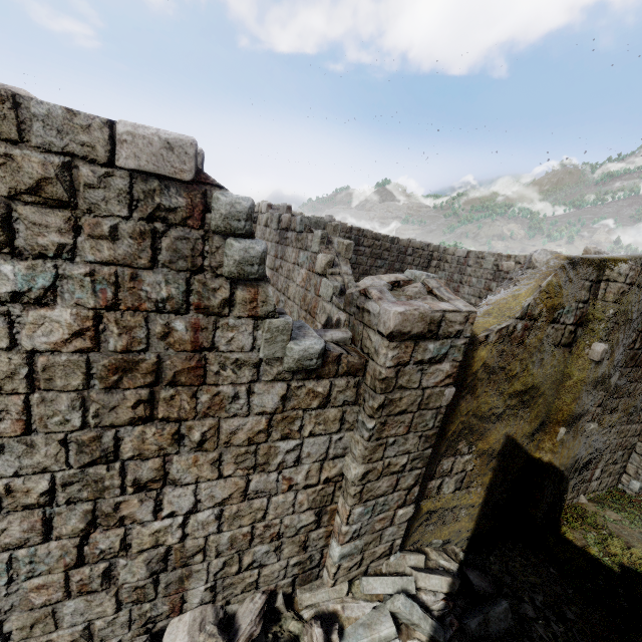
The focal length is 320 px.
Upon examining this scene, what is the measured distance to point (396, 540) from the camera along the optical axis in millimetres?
5320

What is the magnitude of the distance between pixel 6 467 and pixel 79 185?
2636mm

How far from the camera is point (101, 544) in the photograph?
349 cm

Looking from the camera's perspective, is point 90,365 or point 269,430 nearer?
point 90,365

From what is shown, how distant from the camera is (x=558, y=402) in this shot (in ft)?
20.8

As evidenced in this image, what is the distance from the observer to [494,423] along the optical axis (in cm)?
564

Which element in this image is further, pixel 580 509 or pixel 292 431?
pixel 580 509

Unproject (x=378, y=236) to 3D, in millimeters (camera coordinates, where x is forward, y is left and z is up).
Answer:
(14820, -2663, 3913)

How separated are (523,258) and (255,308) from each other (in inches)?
502

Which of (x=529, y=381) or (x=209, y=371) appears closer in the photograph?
(x=209, y=371)

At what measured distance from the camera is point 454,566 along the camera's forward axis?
237 inches

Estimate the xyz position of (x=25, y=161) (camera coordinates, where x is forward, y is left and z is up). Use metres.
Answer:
(2.41, 2.22, 1.20)

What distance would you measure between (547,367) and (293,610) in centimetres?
588

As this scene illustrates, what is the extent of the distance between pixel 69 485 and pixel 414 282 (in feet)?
15.8

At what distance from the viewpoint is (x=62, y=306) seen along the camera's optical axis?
9.01 feet

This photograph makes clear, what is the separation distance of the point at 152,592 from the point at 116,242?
4186 mm

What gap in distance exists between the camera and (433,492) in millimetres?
5703

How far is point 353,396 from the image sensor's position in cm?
425

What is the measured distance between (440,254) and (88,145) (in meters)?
16.0

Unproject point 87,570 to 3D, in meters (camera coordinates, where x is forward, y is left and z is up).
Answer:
(3.52, 2.55, -2.73)

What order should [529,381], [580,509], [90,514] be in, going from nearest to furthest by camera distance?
[90,514] → [529,381] → [580,509]

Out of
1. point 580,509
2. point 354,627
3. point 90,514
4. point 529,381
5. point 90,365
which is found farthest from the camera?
point 580,509

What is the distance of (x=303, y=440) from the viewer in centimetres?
414
